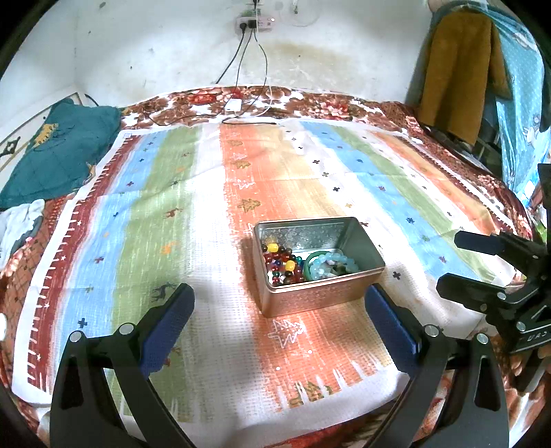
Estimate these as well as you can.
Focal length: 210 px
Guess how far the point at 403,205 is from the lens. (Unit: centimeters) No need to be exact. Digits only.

44

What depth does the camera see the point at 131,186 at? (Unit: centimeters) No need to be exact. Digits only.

39

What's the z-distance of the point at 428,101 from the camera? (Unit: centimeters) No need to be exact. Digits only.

88

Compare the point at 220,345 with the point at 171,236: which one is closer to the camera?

point at 220,345

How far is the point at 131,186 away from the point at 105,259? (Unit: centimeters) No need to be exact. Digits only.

21

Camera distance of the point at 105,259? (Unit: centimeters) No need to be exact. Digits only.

25

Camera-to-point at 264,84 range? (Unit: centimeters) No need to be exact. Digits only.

92

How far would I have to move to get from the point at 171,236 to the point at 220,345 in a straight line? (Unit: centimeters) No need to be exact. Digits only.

19

